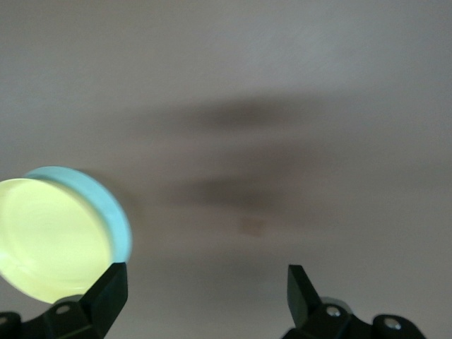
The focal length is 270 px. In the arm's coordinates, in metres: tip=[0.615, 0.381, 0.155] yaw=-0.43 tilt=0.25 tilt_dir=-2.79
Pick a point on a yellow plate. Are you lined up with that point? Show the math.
Yellow plate: at (55, 251)
Going straight down, the gripper lands at: (242, 182)
Offset right in the picture ~ -0.253 m
Offset up in the picture ~ -0.104 m
Picture right, in the arm's axes = (cos(yaw), sin(yaw)) = (cos(-0.43), sin(-0.43)) = (0.909, -0.417)
Picture up, in the arm's axes = (-sin(yaw), cos(yaw)) = (0.417, 0.909)
Move = offset right * picture right + offset up * picture up = -0.253 * (0.909, -0.417) + (-0.104) * (0.417, 0.909) = (-0.273, 0.011) m
New position = tip + move = (0.615, 0.381) + (-0.273, 0.011) = (0.342, 0.392) m
Length of the move = sqrt((-0.273)**2 + 0.011**2) = 0.273 m
Lined up (within 0.02 m)? 0.273 >= 0.02, so no
